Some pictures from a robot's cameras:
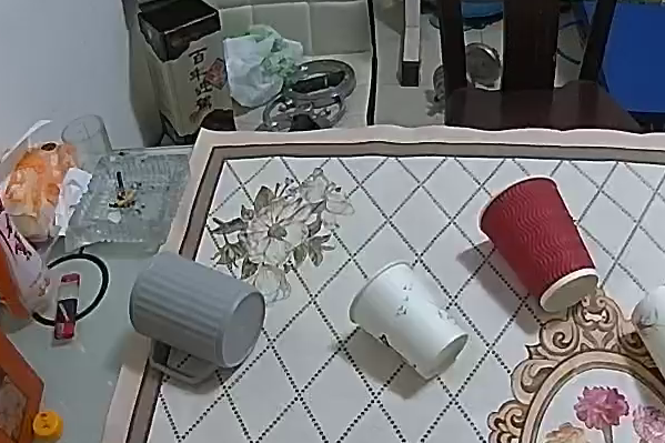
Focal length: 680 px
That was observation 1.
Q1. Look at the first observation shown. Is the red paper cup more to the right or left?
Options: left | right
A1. right

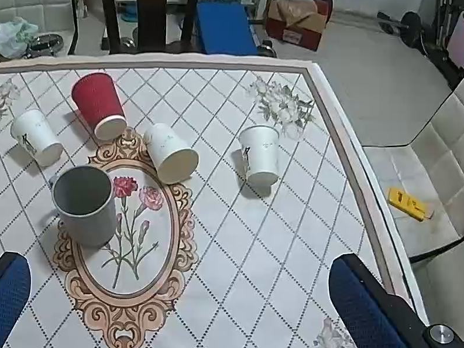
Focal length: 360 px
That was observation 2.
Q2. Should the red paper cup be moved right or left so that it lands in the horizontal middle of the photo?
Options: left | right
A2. right

